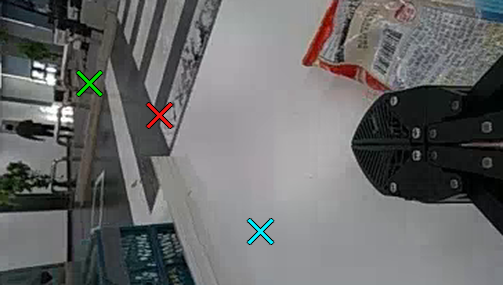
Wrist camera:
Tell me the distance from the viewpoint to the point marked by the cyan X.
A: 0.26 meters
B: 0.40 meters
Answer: B
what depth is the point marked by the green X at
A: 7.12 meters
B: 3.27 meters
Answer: A
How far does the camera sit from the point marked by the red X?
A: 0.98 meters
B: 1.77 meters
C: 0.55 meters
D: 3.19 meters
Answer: D
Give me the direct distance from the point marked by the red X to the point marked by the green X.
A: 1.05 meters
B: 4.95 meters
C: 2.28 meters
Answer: B
